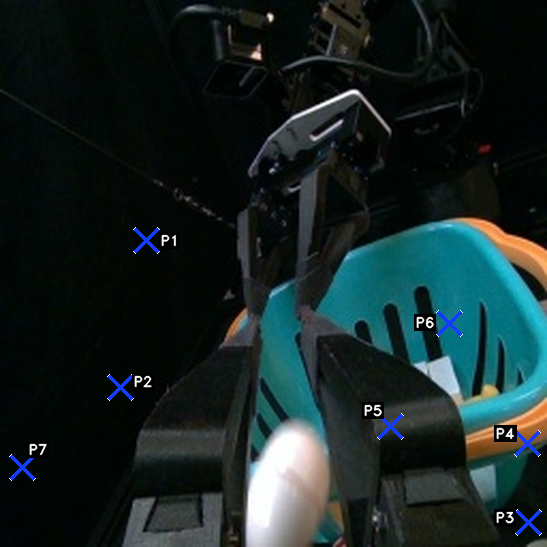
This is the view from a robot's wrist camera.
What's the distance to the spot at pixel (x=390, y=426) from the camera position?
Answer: 2.8 inches
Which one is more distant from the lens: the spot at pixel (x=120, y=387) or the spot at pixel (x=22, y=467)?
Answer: the spot at pixel (x=120, y=387)
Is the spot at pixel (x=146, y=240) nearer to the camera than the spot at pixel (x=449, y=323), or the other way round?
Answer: the spot at pixel (x=449, y=323)
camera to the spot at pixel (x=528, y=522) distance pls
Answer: 9.2 inches
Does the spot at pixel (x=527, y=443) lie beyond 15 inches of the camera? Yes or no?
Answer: no
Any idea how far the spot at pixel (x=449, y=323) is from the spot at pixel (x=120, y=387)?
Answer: 16.2 inches
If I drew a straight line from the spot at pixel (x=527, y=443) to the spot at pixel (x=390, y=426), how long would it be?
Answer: 5.9 inches
